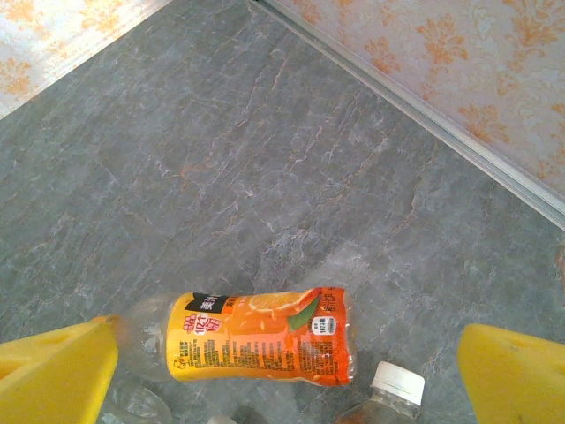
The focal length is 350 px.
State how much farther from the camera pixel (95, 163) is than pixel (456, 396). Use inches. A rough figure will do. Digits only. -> 6
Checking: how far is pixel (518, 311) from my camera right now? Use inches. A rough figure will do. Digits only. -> 10
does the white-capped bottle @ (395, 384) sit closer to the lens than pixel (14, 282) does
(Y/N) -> Y
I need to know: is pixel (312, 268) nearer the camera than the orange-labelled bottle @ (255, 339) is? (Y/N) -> N
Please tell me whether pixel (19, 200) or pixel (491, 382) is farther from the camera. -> pixel (19, 200)
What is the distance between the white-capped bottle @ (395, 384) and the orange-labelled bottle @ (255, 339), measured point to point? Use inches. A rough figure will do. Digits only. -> 4
